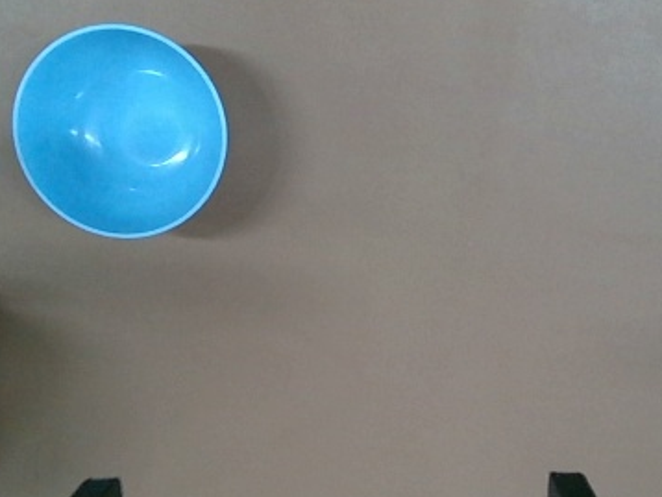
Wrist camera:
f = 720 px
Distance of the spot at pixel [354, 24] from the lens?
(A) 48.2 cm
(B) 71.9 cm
A
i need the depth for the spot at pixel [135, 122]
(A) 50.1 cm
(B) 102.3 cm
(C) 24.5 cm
A
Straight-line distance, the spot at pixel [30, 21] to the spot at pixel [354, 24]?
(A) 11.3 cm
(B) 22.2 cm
B
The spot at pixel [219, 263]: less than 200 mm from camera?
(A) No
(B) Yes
A
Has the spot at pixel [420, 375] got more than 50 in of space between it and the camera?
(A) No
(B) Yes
A
